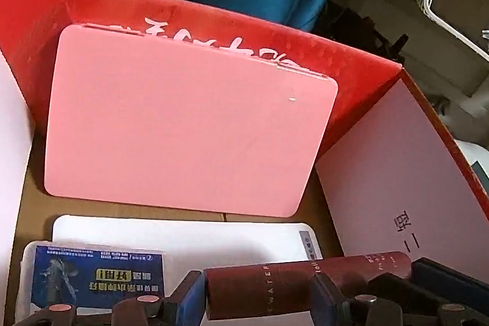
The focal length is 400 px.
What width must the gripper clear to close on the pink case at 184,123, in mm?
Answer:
109 mm
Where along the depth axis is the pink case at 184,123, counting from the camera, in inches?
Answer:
9.4 in
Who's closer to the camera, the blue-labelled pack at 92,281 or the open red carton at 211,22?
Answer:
the blue-labelled pack
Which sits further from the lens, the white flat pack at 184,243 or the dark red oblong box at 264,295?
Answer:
the white flat pack
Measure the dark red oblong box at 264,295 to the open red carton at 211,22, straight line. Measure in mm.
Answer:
163 mm
